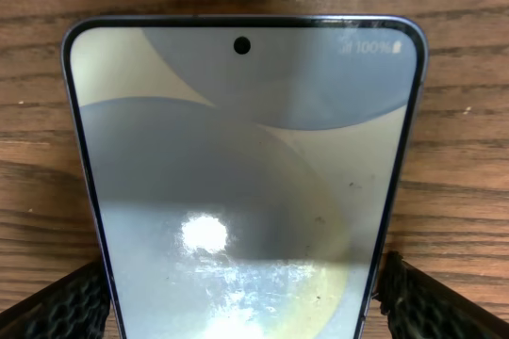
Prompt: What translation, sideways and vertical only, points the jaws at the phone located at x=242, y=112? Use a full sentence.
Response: Aligning the claw with the phone in the gripper frame takes 2mm right and 54mm up.

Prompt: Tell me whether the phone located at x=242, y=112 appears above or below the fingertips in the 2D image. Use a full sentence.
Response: The phone located at x=242, y=112 appears above the fingertips in the 2D image.

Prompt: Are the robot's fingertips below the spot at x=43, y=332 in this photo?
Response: No.

